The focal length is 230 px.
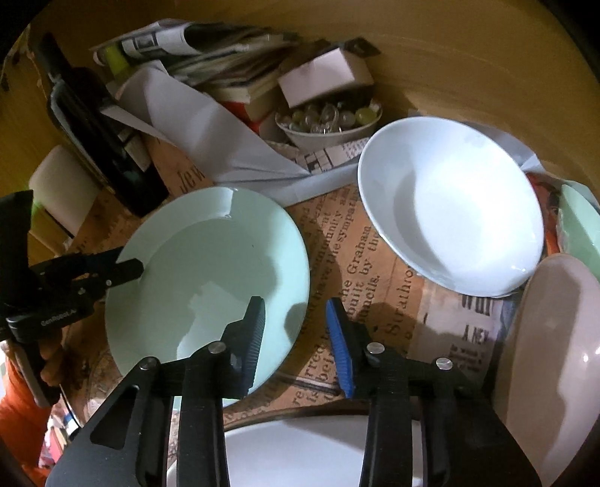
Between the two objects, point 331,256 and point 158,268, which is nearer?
point 331,256

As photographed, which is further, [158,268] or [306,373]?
[158,268]

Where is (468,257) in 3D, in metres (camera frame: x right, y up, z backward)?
(0.132, -0.008, -0.135)

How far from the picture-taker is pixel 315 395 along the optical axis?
0.115m

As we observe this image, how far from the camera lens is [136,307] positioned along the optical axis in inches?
6.66

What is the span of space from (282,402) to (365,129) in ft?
0.715

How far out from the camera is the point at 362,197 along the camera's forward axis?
12.6 centimetres

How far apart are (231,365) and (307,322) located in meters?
0.078

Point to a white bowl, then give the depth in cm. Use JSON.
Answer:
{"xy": [449, 214], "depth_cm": 15.5}

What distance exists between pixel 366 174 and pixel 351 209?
0.043 m

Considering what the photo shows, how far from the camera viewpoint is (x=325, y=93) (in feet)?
0.563

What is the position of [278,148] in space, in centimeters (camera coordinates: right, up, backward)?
(-1.2, 10.0, -22.0)

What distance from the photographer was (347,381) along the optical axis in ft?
0.223

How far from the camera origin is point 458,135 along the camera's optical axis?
0.451 ft

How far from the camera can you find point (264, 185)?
0.656 ft

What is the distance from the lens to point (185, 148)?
190 millimetres

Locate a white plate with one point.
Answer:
[300, 450]

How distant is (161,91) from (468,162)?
292 mm

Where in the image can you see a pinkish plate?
(554, 360)

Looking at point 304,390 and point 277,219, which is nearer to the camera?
point 304,390
